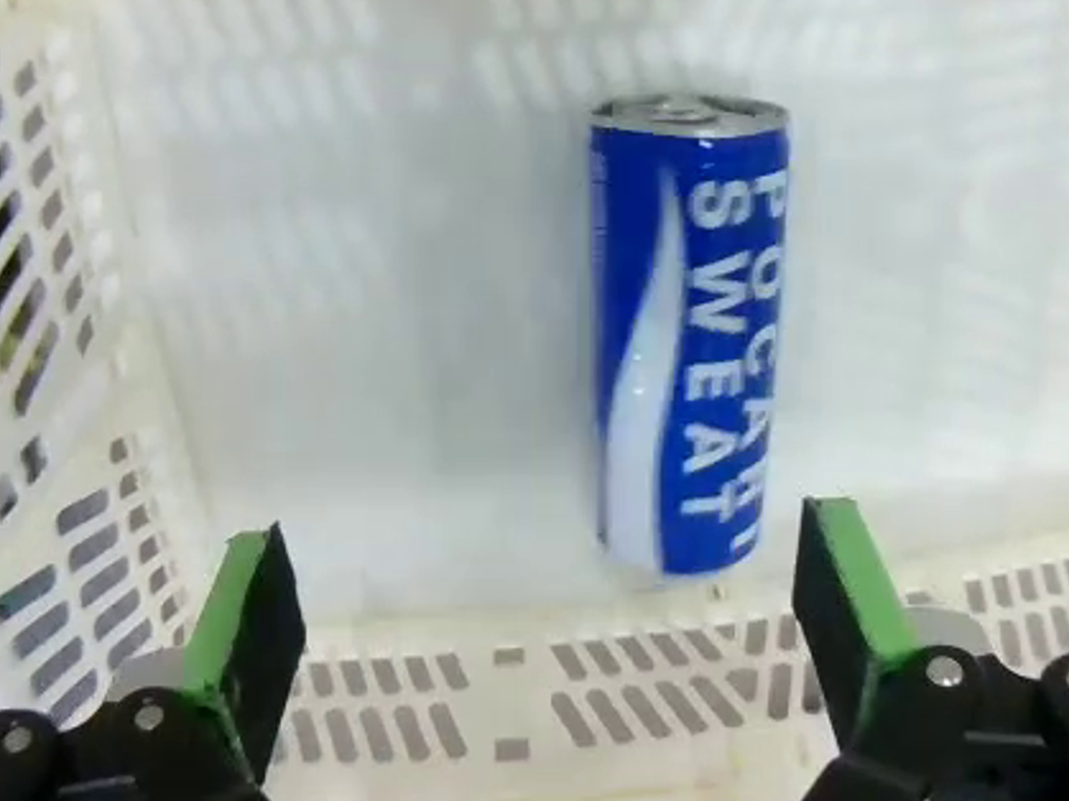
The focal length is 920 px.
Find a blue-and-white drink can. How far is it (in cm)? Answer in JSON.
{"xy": [692, 335], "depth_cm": 23.7}
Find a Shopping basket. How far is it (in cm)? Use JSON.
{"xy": [315, 126], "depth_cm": 26.0}
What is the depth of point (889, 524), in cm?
31.1
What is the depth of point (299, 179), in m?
0.266
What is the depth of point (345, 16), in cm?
24.9
